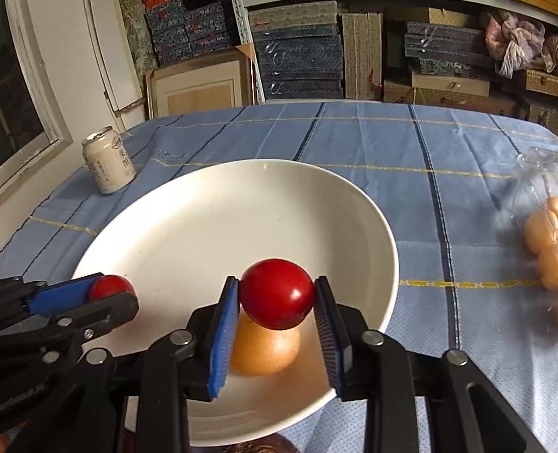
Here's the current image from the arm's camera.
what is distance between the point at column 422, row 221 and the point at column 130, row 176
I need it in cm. 38 cm
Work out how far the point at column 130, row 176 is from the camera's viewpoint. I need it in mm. 372 mm
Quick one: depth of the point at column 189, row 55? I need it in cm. 124 cm
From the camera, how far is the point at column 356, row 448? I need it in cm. 11 cm
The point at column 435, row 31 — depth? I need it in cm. 76 cm
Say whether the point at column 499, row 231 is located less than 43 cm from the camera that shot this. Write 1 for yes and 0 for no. 1
